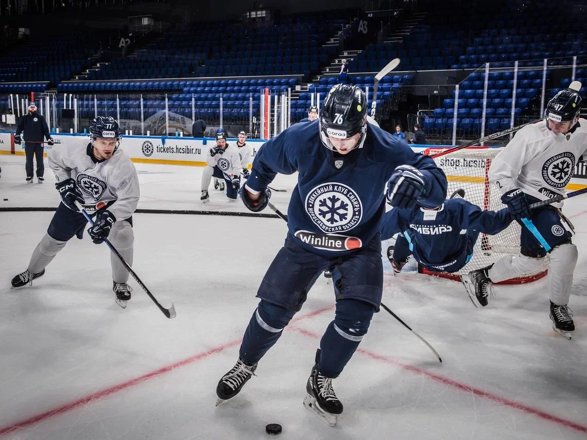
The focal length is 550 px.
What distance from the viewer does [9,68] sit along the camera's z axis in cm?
2235

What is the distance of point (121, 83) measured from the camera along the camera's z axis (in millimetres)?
18548

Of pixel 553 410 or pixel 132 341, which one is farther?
pixel 132 341

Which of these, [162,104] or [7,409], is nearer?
[7,409]

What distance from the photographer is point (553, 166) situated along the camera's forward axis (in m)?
3.00

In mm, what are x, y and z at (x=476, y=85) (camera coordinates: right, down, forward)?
(3265, -2398, 9841)

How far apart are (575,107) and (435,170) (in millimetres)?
1462

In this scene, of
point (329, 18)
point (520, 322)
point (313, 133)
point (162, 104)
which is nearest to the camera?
point (313, 133)

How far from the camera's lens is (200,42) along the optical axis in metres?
20.1

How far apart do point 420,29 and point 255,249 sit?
13044 mm

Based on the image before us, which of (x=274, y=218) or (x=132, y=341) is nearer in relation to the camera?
(x=132, y=341)

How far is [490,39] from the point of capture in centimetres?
1330

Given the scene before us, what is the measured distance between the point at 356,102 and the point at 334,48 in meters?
16.0

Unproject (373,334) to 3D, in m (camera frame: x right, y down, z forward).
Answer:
(0.41, 0.59, 2.86)

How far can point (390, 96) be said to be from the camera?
37.3 ft

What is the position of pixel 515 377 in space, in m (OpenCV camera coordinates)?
(0.96, 0.68, 2.39)

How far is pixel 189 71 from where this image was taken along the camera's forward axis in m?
18.5

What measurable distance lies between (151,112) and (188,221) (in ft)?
26.1

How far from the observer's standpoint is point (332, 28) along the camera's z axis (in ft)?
59.3

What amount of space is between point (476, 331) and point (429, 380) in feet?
2.37

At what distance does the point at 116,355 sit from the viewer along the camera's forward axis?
8.42 feet

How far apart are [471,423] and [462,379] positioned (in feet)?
1.20

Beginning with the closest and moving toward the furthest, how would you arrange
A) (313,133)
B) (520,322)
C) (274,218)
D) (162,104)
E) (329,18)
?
(313,133) < (520,322) < (274,218) < (162,104) < (329,18)
